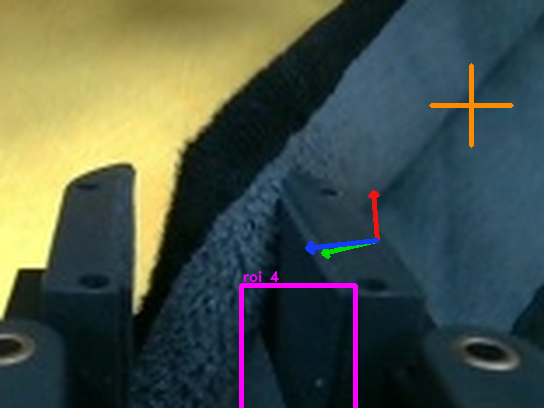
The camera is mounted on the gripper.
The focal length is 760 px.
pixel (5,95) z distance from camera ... 191 millimeters
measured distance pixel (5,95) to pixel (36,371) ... 144 millimeters
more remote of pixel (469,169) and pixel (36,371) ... pixel (469,169)
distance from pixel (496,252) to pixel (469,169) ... 27 millimeters
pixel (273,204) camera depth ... 101 millimeters
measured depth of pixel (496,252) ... 197 millimeters
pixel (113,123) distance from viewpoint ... 191 millimeters
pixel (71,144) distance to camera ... 184 millimeters
